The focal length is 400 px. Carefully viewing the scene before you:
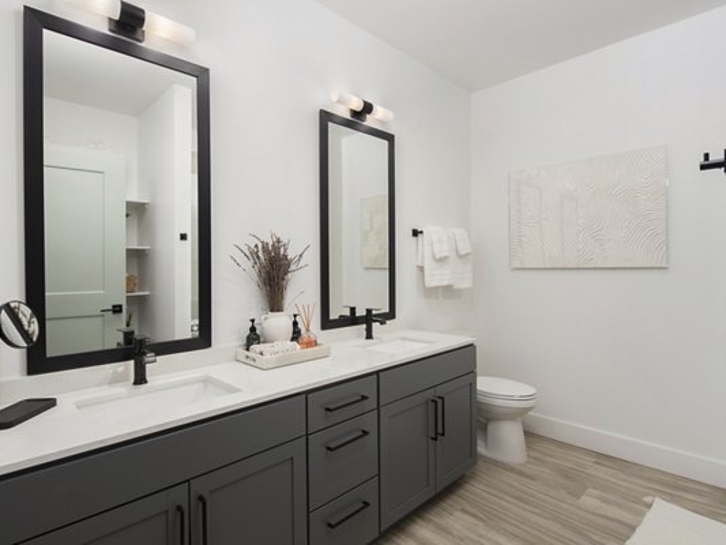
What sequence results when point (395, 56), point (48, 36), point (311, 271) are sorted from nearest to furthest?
point (48, 36) → point (311, 271) → point (395, 56)

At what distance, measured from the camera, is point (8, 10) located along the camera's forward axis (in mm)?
1298

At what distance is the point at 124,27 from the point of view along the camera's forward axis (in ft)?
4.92

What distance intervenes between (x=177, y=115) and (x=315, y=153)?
27.6 inches

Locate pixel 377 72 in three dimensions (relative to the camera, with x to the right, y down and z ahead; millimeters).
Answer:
(96, -1258, 2506)

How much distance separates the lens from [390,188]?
2.57 m

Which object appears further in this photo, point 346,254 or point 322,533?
point 346,254

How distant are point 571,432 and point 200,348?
2505 mm

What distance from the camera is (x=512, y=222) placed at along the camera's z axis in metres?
3.01

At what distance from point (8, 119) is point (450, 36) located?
7.37 feet

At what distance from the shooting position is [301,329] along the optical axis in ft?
6.78

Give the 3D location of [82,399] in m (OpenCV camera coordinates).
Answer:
(-0.90, 0.41, 1.31)

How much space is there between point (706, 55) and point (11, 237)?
11.1 ft

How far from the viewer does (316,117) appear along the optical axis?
2.16 metres

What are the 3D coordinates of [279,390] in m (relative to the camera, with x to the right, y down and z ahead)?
(-0.28, 0.39, 1.34)

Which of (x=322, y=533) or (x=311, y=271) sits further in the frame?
(x=311, y=271)

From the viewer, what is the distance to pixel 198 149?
1.70 metres

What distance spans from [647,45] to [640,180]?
2.71 ft

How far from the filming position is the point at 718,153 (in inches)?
85.1

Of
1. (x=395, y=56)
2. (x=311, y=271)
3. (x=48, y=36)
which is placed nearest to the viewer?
(x=48, y=36)

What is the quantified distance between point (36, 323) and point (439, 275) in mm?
2173

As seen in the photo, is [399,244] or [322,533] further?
[399,244]

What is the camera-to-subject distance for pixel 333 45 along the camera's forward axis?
2.24 m
